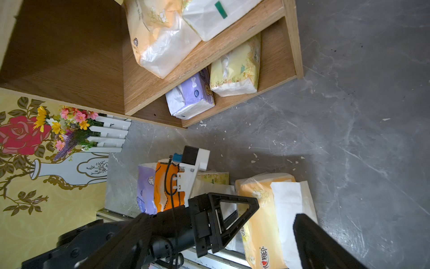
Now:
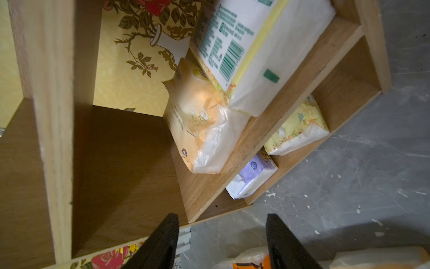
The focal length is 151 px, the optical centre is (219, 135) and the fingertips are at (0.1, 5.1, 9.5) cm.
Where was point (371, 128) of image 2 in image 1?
[281, 99]
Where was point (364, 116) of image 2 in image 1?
[281, 90]
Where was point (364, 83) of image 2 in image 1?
[291, 65]
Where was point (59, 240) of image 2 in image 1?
out of view
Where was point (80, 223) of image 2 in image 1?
[6, 61]
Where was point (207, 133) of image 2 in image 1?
[160, 33]
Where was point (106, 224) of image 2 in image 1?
[37, 75]
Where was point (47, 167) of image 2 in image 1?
out of view
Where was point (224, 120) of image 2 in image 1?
[178, 28]
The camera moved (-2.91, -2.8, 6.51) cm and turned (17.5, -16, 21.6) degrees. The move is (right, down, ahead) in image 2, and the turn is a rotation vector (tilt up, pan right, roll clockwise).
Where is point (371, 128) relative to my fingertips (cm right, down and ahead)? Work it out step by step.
Same point in image 1: (281, 99)
Lens distortion: small
With the camera's turn undone = (281, 99) rotated by (-17.5, 16, -21.6) degrees = (320, 112)
Parallax in x = 320 - 371 = -51 px
Pixels from centre = 320 - 219 = 101 px
Depth = (focal length × move right - pixels from centre × move ahead) / parallax = (151 × (-2.91) - 101 × 6.51) / (-51) = (-439.41 - 657.51) / (-51) = -1096.92 / (-51) = 21.5 cm
Right of the camera = (x - centre x) × depth / focal length = (371 - 219) × 21.5 / 151 = 21.6 cm
Down from the camera = (y - centre y) × depth / focal length = (128 - 135) × 21.5 / 151 = -1.0 cm
Offset = (right, down, depth) - fingertips = (21.6, -1.0, 21.5) - (0.1, 5.1, 9.5) = (21.5, -6.1, 12.0) cm
Between the fingers? no
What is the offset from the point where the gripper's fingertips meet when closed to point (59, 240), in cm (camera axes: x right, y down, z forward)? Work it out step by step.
Same point in image 1: out of view, so can't triangulate
Depth by eye ≈ 13.0 cm
Right of the camera ≈ -13.8 cm
Down from the camera ≈ 8.4 cm
Offset = (right, down, depth) - fingertips = (-13.8, 8.4, 13.0) - (0.1, 5.1, 9.5) = (-13.9, 3.3, 3.5) cm
Between the fingers? no
